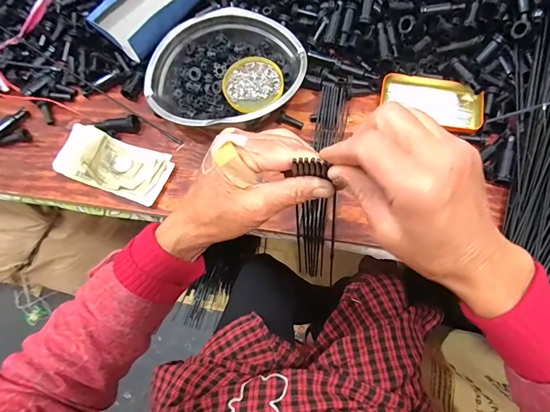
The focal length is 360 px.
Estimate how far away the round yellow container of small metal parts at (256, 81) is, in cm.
51.1
